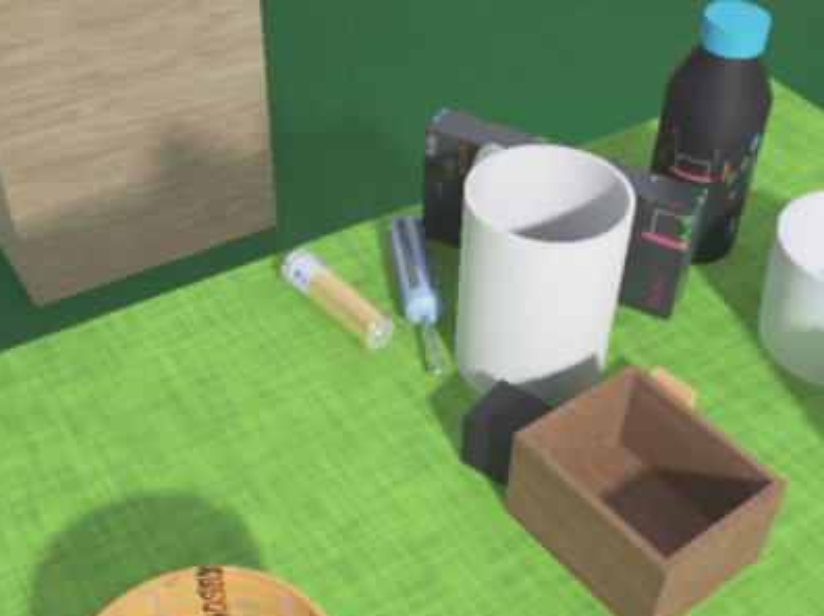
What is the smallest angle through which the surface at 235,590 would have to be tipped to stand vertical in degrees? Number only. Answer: 1
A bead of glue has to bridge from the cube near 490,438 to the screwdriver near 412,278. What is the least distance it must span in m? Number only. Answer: 0.03
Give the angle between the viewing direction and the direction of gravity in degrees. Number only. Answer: 48
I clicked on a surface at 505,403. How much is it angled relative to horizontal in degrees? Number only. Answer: 0
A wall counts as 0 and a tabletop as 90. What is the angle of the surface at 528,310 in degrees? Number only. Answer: 0
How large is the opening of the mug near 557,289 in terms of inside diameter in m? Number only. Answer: 0.07
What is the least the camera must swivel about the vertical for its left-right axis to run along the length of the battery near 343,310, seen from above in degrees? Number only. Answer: 49
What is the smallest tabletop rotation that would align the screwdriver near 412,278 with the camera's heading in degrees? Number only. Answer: 9
